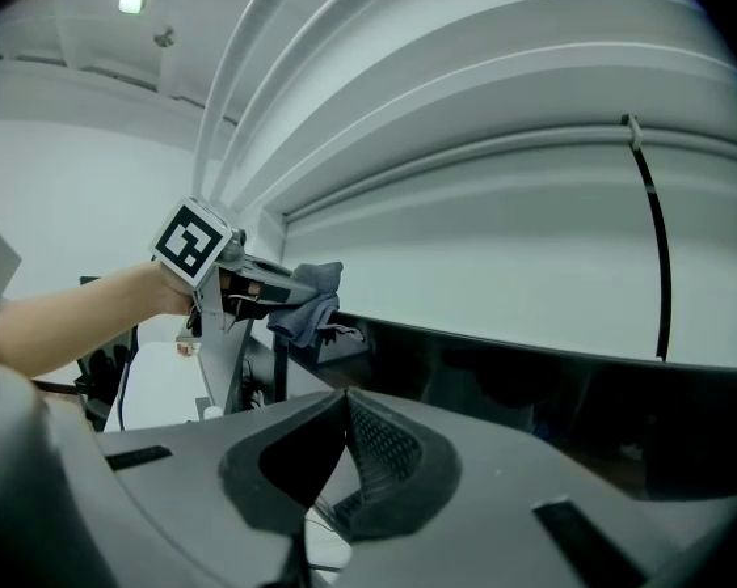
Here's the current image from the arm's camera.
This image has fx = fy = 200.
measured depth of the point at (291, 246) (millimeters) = 1259
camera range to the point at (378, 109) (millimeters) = 589
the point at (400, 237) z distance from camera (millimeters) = 700
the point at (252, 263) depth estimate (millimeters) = 218
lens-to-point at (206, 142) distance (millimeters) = 826
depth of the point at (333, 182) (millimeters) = 879
